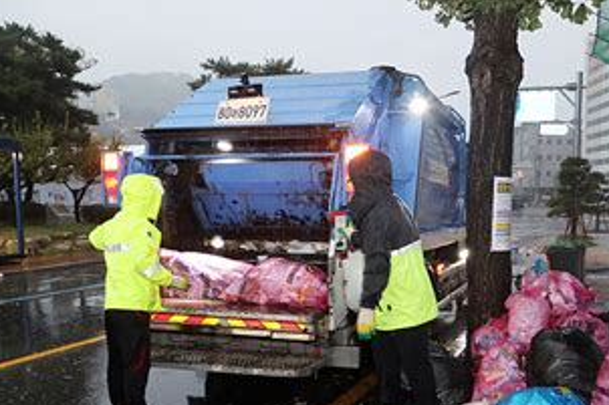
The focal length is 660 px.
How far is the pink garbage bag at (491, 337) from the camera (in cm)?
505.5
